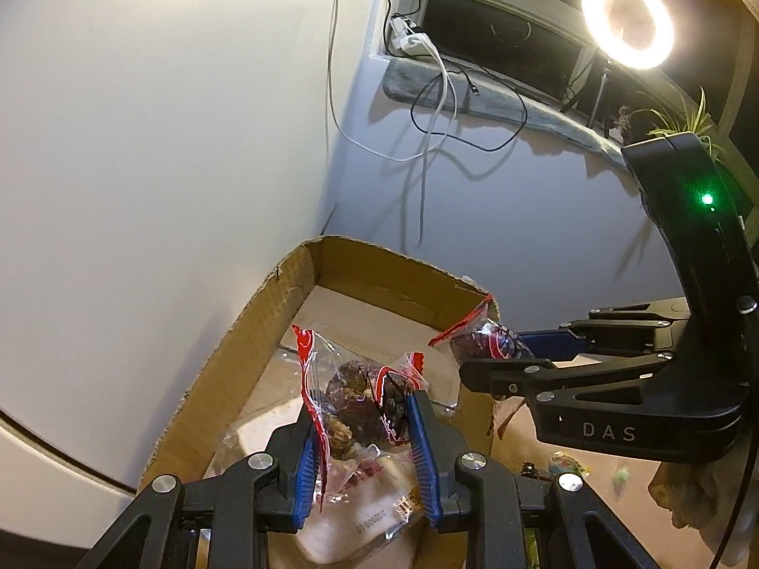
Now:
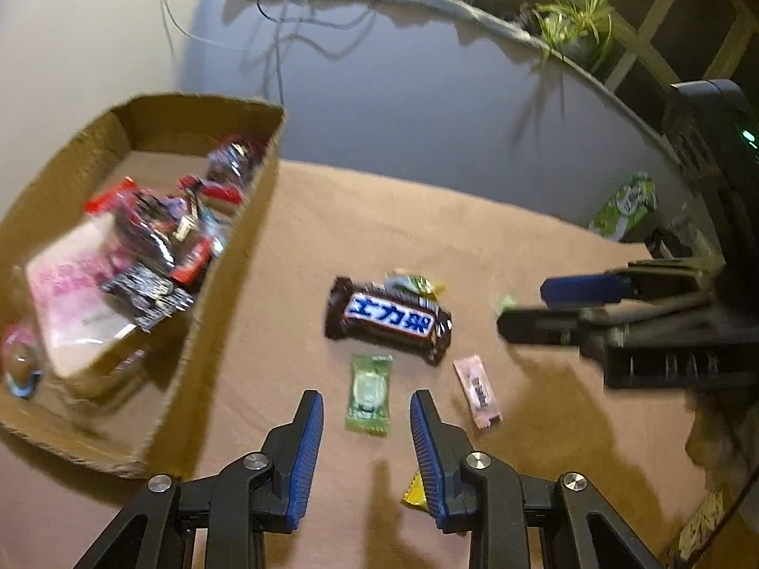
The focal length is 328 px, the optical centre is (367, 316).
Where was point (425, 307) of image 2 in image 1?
hidden
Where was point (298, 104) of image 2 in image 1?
[433, 219]
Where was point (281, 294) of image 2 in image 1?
hidden
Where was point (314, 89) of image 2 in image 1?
[450, 207]
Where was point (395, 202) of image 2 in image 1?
hidden
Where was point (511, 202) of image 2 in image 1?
hidden
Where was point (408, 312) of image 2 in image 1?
hidden
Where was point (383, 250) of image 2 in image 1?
hidden
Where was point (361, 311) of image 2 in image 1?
hidden
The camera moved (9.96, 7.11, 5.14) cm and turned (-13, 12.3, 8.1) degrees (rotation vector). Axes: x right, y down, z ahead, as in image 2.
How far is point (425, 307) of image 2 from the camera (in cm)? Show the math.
Same point in image 1: hidden, so can't triangulate
Depth ≈ 19.9 cm
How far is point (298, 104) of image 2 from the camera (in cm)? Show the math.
Same point in image 1: (433, 219)
Lens distortion: too large to triangulate
Depth ≈ 53.8 cm
